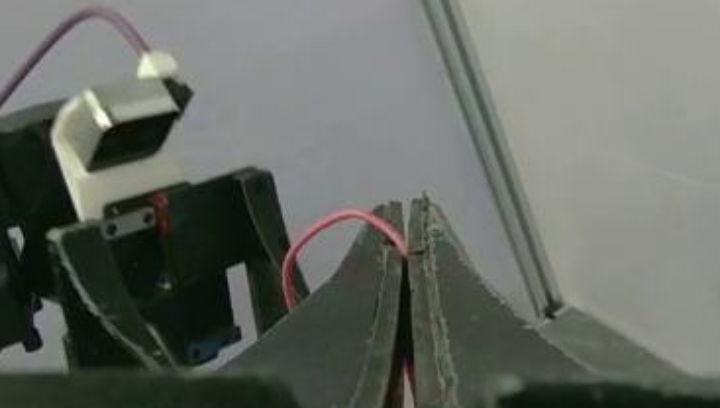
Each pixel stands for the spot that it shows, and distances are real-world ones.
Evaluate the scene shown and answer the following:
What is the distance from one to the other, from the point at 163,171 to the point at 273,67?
0.423m

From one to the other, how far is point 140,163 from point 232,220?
0.056 metres

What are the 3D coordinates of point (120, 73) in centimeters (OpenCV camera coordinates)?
(-22.3, -12.4, 80.3)

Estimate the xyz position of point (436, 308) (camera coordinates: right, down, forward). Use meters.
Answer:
(0.009, 0.012, 0.096)

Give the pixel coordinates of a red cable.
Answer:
[340, 216]

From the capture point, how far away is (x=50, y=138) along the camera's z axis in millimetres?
458

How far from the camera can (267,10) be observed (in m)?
0.839

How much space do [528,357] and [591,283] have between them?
89.3 centimetres

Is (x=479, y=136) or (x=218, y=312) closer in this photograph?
(x=218, y=312)

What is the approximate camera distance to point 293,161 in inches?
35.15

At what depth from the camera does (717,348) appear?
764mm

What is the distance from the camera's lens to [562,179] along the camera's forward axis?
880 millimetres

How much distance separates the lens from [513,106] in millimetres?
899

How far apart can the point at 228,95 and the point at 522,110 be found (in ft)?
0.999

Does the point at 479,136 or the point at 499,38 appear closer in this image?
the point at 499,38

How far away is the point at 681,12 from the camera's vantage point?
23.01 inches

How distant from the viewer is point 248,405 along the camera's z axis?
35 millimetres

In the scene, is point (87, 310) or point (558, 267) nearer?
point (87, 310)
